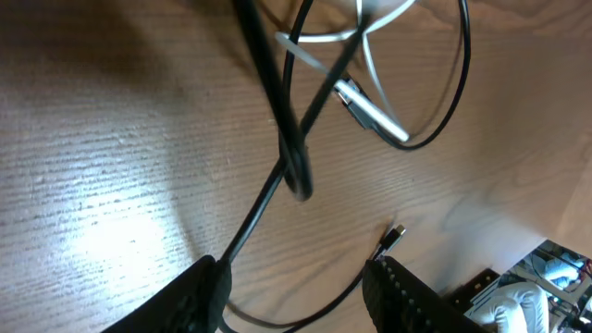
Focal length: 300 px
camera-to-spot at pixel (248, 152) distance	17.1 centimeters
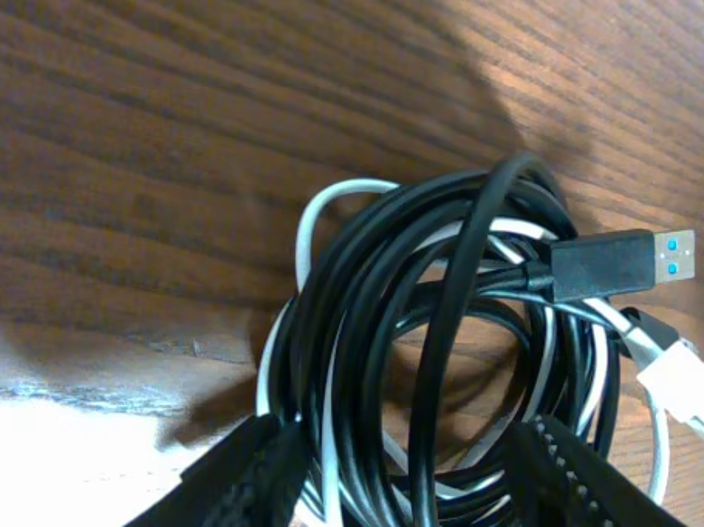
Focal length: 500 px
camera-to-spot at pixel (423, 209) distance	10.8 centimeters
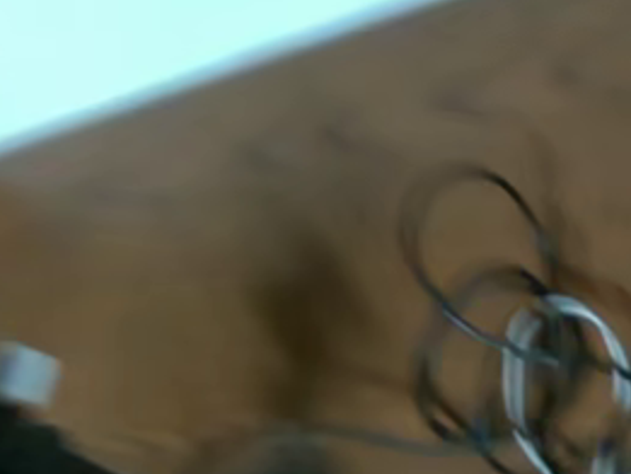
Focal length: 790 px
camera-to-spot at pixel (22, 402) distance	42.8 centimeters
